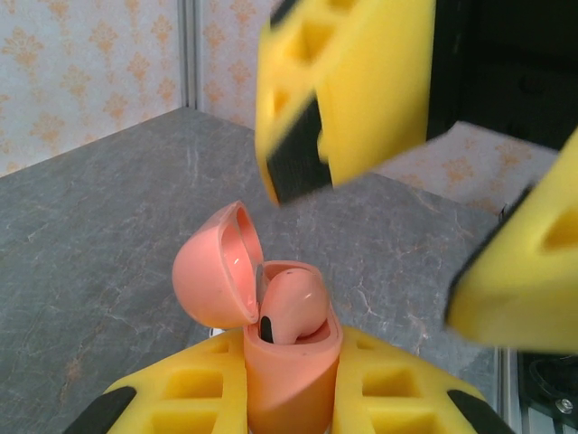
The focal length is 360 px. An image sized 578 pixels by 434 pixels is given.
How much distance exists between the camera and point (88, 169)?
574 millimetres

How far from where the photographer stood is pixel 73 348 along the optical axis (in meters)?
0.34

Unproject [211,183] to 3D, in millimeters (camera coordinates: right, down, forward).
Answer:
(-121, -57, 589)

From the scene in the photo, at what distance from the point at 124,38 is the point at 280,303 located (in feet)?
2.45

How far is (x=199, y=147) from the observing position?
0.68 metres

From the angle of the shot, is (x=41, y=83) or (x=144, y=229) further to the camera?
(x=41, y=83)

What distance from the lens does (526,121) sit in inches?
4.01

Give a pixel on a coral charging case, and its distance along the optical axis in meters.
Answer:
(289,371), 0.067 meters

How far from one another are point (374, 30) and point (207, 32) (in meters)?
0.82

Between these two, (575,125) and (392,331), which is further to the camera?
(392,331)

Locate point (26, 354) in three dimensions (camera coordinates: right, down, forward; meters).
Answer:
(-0.238, 0.126, 0.324)

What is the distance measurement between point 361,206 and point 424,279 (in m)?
0.17

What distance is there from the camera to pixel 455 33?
89mm

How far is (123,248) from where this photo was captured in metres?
0.45

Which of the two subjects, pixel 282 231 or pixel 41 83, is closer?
pixel 282 231

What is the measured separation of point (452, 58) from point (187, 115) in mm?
772

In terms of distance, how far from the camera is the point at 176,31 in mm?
766

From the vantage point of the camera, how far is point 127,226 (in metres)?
0.48
